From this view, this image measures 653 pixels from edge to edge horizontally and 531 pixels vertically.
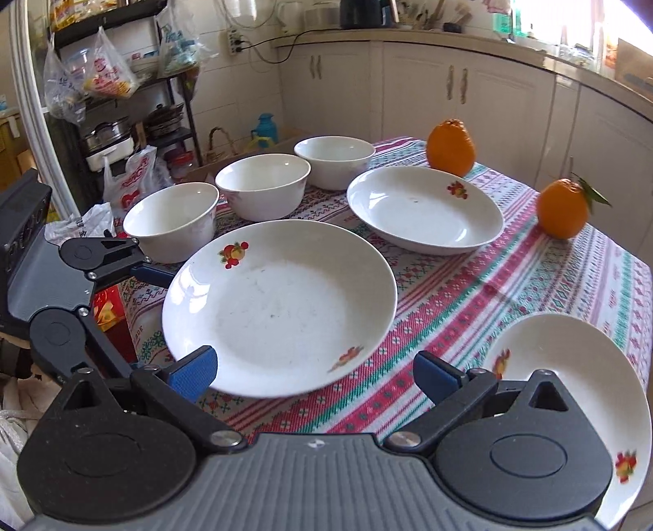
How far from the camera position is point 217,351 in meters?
0.220

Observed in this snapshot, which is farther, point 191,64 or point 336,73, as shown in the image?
point 336,73

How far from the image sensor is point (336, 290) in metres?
0.258

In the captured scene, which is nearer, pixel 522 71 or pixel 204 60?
pixel 522 71

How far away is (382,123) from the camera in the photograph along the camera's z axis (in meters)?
1.270

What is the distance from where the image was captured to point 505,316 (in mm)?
234

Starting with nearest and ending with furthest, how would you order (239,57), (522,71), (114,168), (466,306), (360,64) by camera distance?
(466,306) < (522,71) < (114,168) < (360,64) < (239,57)

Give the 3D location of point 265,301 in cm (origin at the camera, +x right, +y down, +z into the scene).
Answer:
(-4.4, 1.7, 25.5)

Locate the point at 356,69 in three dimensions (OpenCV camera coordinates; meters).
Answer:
(0.190, -1.008, 1.186)

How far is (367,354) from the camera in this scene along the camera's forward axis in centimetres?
18.0

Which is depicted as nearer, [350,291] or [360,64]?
[350,291]

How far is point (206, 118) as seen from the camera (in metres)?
1.536

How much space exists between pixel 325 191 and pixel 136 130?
127.1cm

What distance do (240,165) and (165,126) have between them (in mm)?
1279

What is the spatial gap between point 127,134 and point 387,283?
140.9 centimetres

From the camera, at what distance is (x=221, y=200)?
1.319 feet

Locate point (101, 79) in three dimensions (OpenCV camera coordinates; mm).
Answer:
(-860, -805, 773)

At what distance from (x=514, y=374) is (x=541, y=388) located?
0.139 metres

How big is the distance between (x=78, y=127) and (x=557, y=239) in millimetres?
1863

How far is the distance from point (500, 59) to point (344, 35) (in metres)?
0.753

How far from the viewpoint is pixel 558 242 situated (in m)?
0.310

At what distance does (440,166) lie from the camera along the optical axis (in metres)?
0.414

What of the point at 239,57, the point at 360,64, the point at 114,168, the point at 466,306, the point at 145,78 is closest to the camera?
the point at 466,306
